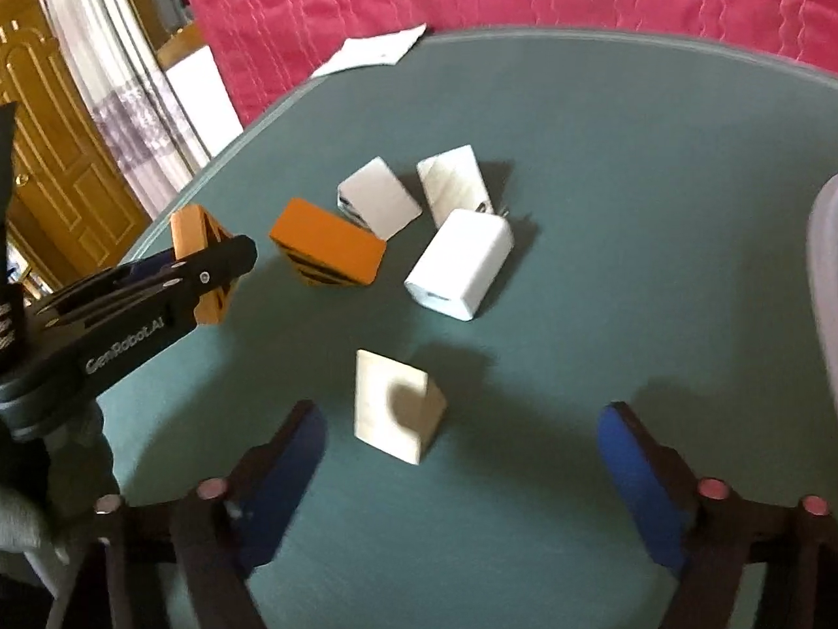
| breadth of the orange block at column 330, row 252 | 3.8 cm |
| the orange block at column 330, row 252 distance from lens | 19.1 cm |
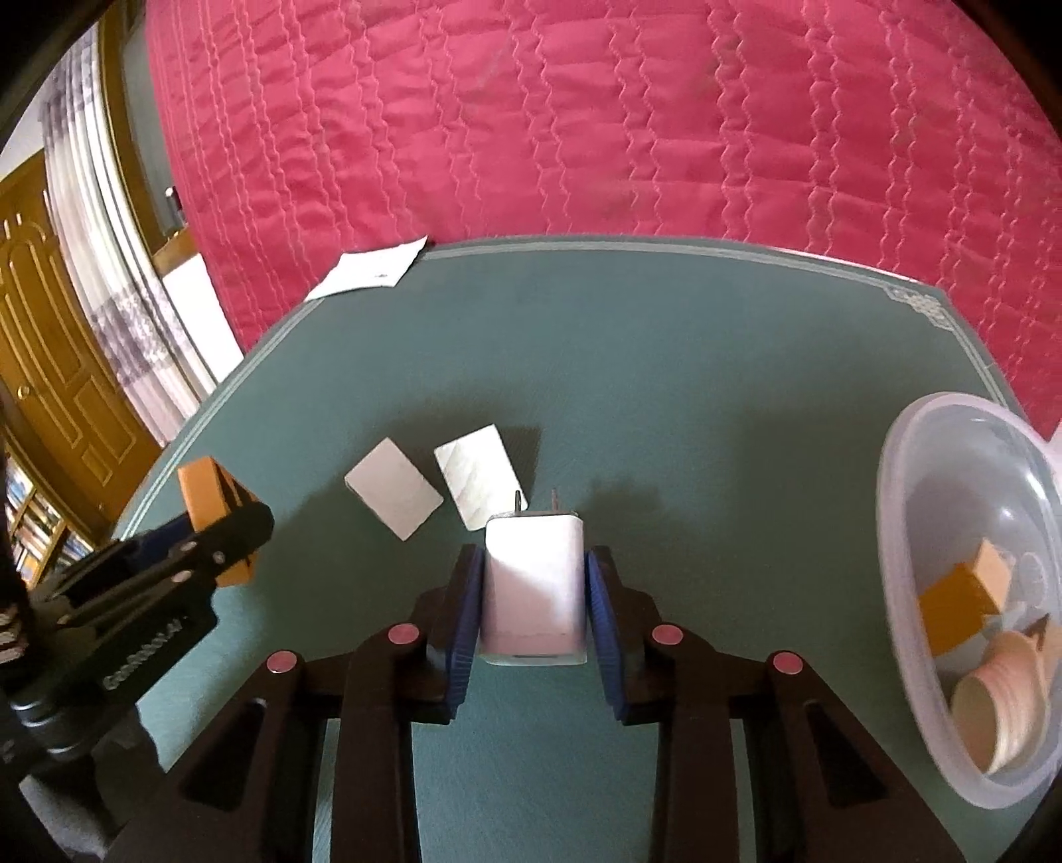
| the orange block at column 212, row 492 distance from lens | 13.4 cm |
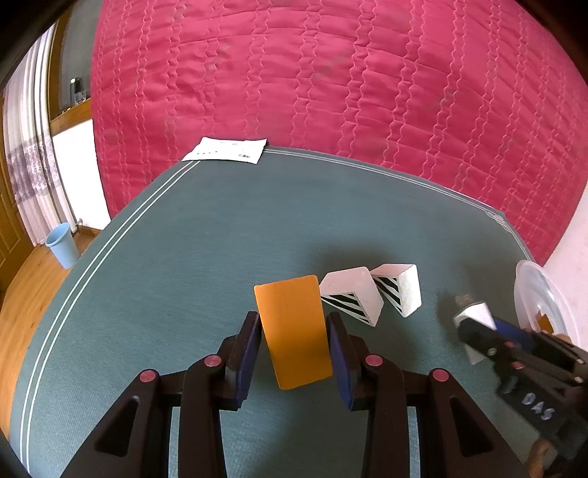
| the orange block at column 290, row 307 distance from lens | 10.0 cm |
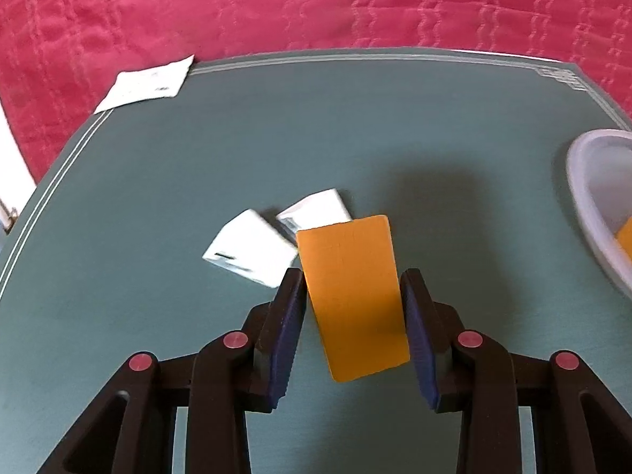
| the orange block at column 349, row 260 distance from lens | 10.0 cm |
